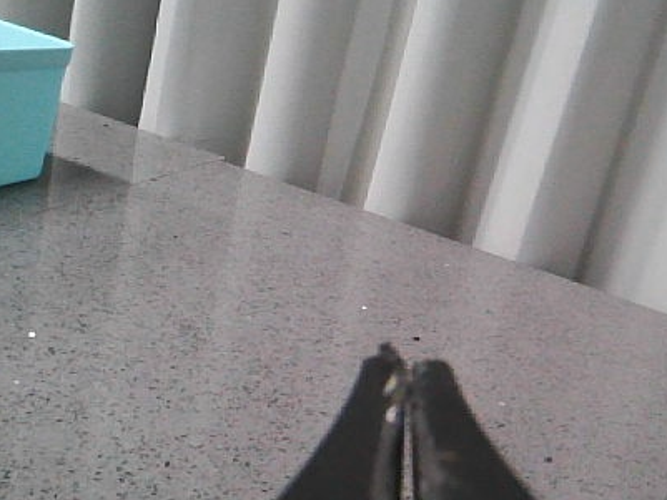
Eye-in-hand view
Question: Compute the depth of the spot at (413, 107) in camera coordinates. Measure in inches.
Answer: 26.9 inches

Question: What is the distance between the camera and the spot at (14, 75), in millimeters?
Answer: 547 millimeters

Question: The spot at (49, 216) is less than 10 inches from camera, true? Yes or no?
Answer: No

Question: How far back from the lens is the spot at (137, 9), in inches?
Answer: 31.1 inches

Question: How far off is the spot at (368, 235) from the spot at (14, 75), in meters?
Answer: 0.282 meters

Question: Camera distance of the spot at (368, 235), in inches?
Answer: 26.3 inches

